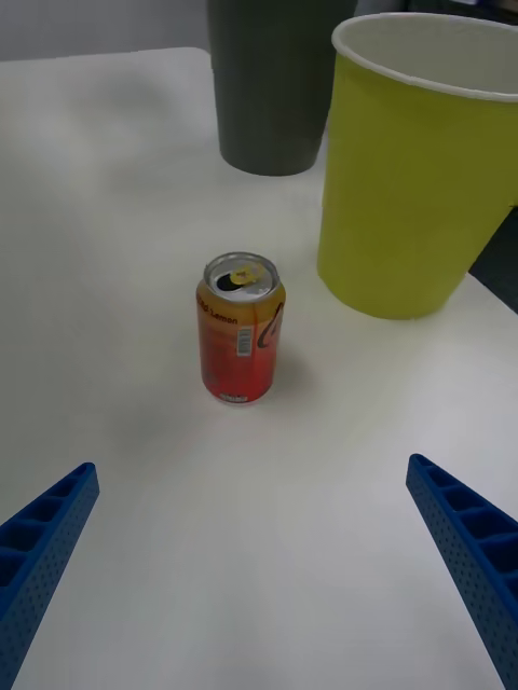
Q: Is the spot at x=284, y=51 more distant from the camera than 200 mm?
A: Yes.
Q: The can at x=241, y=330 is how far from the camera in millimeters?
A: 301
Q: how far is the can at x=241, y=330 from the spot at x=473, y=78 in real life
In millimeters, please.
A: 355
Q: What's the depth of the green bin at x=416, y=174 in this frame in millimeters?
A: 327
